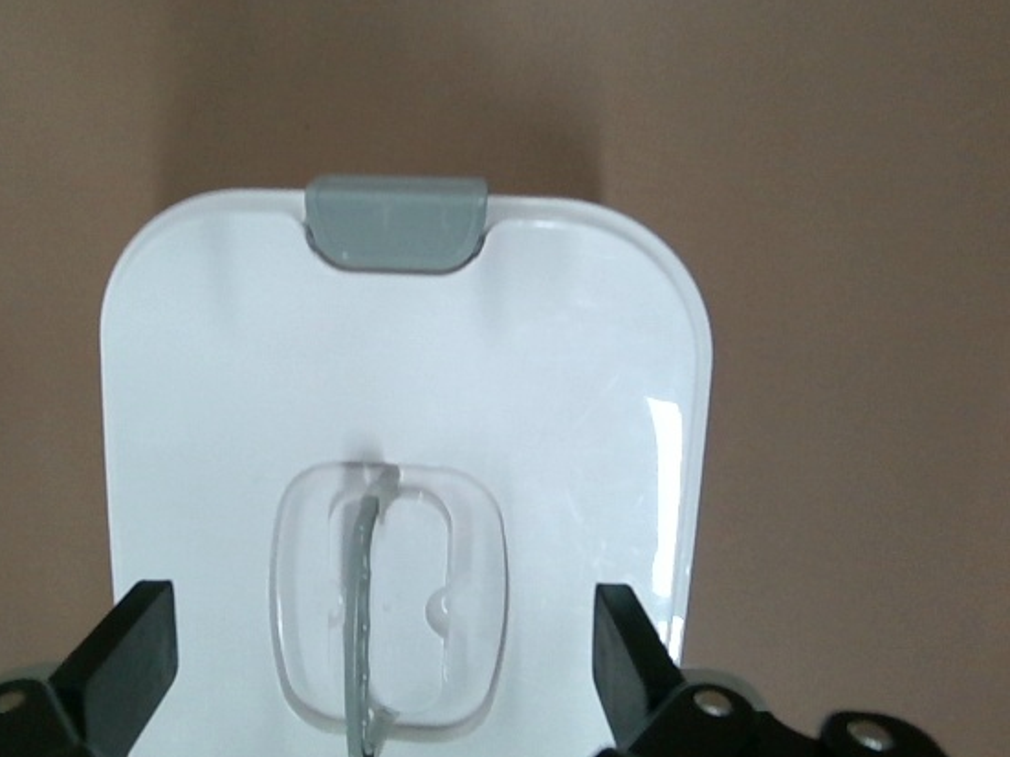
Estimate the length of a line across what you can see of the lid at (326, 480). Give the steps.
True span ≈ 23.6 cm
Edges: (109, 482), (699, 479)
Apparent span = √((699 - 109)² + (482 - 479)²) = 590 px
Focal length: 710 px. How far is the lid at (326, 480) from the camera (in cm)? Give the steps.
Depth = focal length · true span / apparent span = 710 · 23.6 / 590 = 28.4 cm
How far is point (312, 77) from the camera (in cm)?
39.7
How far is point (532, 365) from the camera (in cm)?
26.4
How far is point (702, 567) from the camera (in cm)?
43.4
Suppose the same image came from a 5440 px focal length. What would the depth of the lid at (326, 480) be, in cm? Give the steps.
Depth = focal length · true span / apparent span = 5440 · 23.6 / 590 = 217.6 cm
